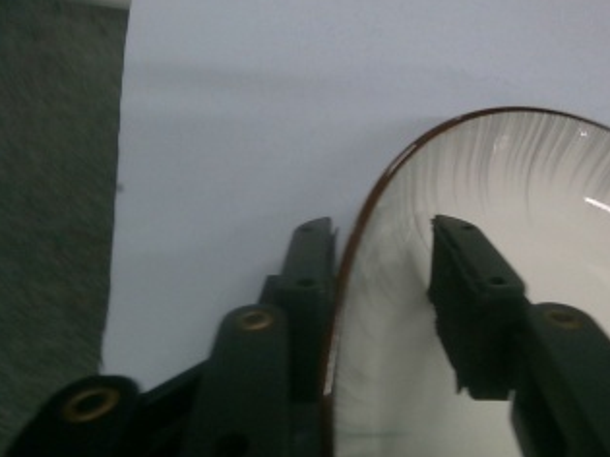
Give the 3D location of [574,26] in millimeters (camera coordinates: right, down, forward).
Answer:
(159, -120, 232)

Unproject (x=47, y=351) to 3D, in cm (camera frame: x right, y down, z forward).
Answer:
(-39.9, 19.2, 69.2)

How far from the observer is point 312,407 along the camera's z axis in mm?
68

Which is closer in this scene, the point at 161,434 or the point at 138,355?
the point at 161,434

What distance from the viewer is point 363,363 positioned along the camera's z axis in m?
0.090

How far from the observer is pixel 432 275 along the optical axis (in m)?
0.098

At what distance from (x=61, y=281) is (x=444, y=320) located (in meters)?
0.785

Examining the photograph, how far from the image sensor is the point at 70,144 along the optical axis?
85.0cm

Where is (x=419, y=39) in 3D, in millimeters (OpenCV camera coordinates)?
(51, -84, 181)

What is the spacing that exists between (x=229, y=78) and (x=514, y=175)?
3.88 inches

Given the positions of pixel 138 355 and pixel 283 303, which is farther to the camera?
pixel 138 355

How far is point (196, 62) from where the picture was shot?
5.57 inches

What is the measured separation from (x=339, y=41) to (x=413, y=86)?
3.4cm

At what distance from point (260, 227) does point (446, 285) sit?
0.056 m

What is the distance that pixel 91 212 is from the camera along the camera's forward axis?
80.4 cm

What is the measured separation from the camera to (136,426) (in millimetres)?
58

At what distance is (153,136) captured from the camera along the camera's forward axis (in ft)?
0.413

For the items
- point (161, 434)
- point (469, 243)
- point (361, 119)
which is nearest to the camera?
point (161, 434)

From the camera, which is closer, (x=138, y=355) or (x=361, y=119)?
(x=138, y=355)

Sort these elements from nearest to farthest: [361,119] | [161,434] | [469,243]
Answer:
1. [161,434]
2. [469,243]
3. [361,119]

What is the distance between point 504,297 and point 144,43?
5.22 inches

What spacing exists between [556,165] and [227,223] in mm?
109

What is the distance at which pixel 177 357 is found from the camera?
0.102m
